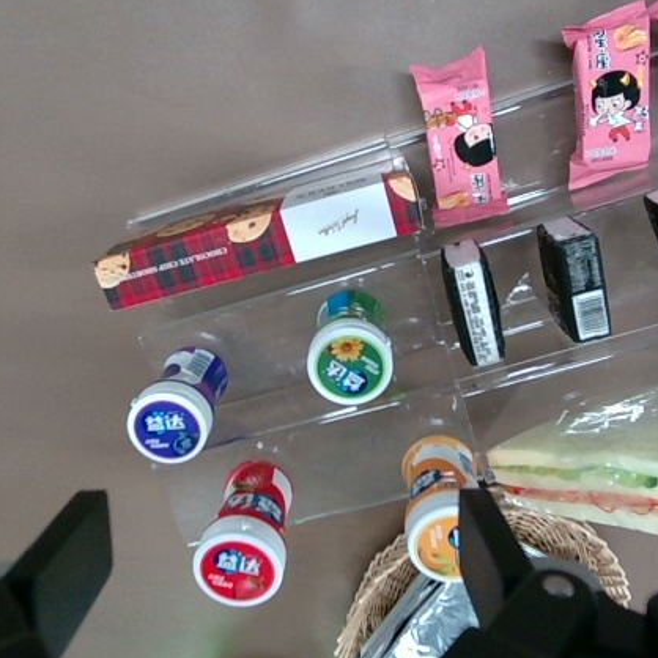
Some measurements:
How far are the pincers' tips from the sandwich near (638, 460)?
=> 10.0 in
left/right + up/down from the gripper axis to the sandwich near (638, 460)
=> right: 7.1 in, then down: 2.5 in
